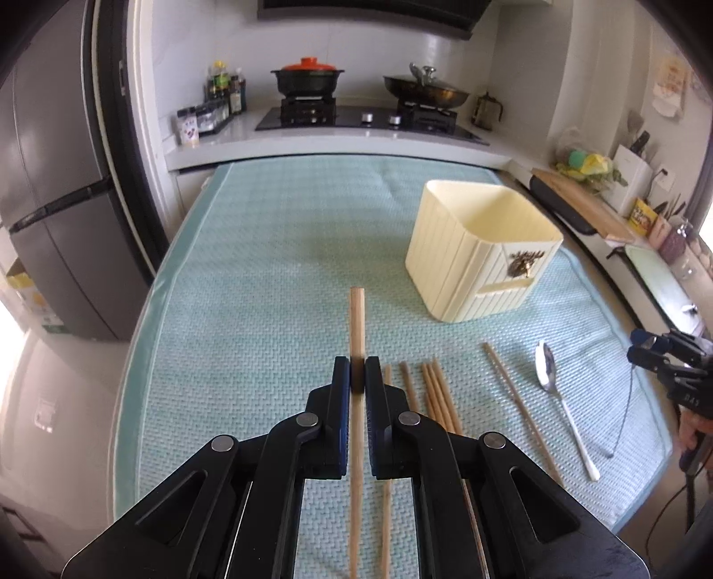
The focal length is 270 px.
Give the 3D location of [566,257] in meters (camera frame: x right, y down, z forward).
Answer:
(0.436, -0.077, 0.441)

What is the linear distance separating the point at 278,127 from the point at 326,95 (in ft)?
0.81

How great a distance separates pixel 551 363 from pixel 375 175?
20.28 inches

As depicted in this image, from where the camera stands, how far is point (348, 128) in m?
0.68

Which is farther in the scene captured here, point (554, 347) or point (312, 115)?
point (312, 115)

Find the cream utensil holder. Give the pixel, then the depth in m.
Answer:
[481, 250], 0.234 m

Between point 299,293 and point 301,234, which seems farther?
point 301,234

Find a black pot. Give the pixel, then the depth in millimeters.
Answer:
(308, 80), 664 millimeters

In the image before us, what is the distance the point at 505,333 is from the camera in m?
0.31

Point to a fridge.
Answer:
(58,201)

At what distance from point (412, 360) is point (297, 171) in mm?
491

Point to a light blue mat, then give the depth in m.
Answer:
[268, 267], 0.358 m

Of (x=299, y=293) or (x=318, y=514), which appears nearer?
(x=318, y=514)

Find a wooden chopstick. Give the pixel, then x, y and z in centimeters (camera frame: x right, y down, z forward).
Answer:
[357, 321], at (0.1, 1.3, 13.5)

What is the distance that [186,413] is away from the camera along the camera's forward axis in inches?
8.58

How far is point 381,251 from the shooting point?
403 millimetres

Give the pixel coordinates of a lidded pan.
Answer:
(426, 91)

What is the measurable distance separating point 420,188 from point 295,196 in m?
0.27

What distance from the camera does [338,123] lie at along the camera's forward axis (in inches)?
27.91

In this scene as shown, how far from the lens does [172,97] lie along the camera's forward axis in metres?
0.50

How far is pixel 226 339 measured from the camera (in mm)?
282

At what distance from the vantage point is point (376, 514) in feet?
0.58

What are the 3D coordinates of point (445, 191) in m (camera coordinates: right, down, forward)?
(0.114, -0.130, 0.316)
